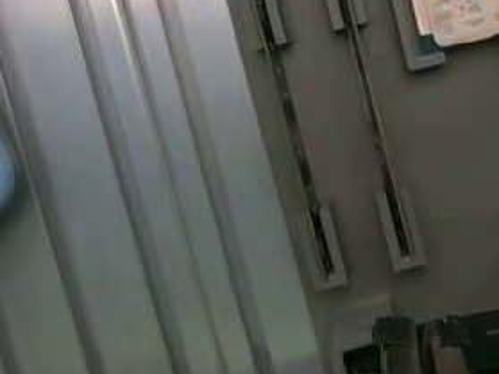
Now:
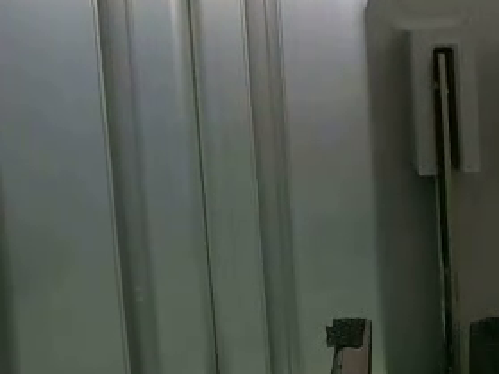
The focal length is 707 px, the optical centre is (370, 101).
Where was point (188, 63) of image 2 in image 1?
[125, 20]
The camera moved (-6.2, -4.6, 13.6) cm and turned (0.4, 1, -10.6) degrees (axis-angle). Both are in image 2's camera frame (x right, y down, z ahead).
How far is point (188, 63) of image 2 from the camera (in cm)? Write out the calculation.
In image 1: (125, 20)
Lens distortion: small
Corrected for the turn = (125, 20) rotated by (-0.4, -1, 10.6) degrees = (130, -21)
Shift in y = -21 - 63 = -84 px
Pixels from centre = -21 - 101 = -122 px
Depth = (focal length · move down - pixels from centre · move ahead) / shift = (707 · (-4.6) - (-122) · 13.6) / (-84) = (-3252.2 - (-1659.2)) / (-84) = -1593 / (-84) = 19.0 cm
